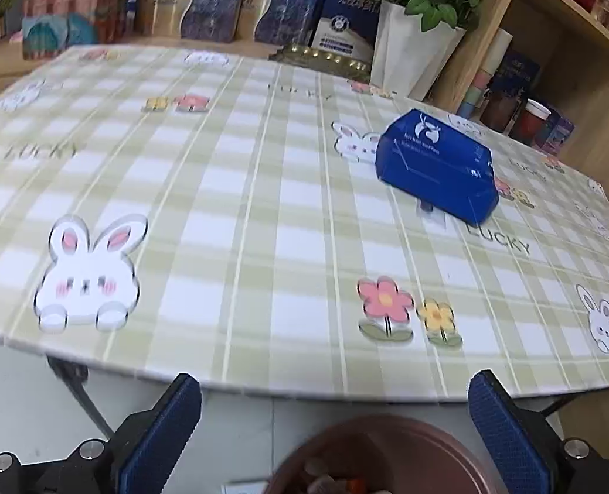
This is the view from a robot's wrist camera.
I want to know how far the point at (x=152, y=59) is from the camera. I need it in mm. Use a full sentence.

From the lens, the point at (x=152, y=59) is about 481 millimetres away.

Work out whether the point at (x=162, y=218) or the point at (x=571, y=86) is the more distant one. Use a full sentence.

Between the point at (x=162, y=218) and the point at (x=571, y=86), the one lying at greater depth is the point at (x=571, y=86).

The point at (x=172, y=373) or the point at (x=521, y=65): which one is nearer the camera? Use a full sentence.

Out of the point at (x=172, y=373) and the point at (x=521, y=65), closest to the camera is the point at (x=172, y=373).

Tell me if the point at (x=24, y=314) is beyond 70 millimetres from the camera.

yes

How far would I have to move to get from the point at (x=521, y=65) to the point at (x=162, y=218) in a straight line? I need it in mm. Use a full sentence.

The point at (x=521, y=65) and the point at (x=162, y=218) sit about 1042 millimetres from each other.

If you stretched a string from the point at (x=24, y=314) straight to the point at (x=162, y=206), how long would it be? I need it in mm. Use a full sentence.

Going straight from the point at (x=24, y=314) to the point at (x=162, y=206) covers 127 millimetres.

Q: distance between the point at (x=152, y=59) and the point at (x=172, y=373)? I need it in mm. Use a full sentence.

The estimated distance from the point at (x=172, y=373) to the point at (x=152, y=59) is 508 millimetres.

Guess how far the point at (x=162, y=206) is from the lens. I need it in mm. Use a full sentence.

In this image, the depth of the point at (x=162, y=206) is roughly 254 millimetres.

